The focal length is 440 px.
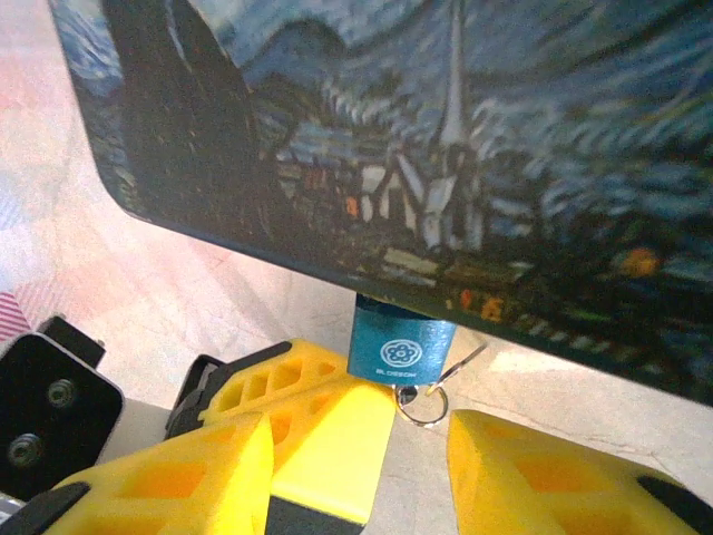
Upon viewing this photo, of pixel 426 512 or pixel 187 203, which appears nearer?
pixel 187 203

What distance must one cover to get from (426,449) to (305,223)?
14.5 cm

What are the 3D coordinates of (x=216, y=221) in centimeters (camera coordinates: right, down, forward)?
(-2.7, -1.0, 8.9)

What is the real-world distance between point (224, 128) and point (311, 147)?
20mm

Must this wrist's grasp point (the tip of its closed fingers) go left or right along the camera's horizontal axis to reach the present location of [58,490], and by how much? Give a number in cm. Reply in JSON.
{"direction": "left", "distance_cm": 4.3}

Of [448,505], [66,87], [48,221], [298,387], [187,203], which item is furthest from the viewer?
[48,221]

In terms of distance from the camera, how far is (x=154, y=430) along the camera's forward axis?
15.9 centimetres

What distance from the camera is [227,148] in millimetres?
77

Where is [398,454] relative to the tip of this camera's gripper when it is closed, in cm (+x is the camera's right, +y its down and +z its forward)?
(2.0, 4.9, 10.4)

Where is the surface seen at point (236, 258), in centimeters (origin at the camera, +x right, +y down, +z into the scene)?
(-5.8, -0.6, 22.2)

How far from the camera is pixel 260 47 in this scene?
0.209 feet

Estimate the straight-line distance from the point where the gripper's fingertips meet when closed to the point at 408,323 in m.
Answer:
0.026

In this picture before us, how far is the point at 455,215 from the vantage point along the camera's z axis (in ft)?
0.181

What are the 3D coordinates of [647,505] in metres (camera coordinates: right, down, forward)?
(0.038, 0.031, 0.056)

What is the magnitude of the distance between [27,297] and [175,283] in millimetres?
403

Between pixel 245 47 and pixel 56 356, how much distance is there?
0.406ft

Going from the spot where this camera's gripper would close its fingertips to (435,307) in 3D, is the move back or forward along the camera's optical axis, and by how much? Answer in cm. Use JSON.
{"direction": "back", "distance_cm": 2.9}

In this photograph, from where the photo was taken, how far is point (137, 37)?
80 millimetres

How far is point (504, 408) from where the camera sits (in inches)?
5.99

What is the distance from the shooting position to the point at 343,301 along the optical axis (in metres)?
0.184

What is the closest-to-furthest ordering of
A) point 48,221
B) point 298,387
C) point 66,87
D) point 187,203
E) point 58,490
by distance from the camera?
point 58,490 → point 187,203 → point 298,387 → point 66,87 → point 48,221

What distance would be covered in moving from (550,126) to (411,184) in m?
0.018

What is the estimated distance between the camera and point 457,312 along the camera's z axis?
6.1 cm

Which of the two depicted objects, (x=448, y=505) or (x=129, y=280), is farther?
(x=129, y=280)

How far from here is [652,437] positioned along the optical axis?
0.405 feet

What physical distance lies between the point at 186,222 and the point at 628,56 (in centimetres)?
8.5

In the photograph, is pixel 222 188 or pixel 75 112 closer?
pixel 222 188
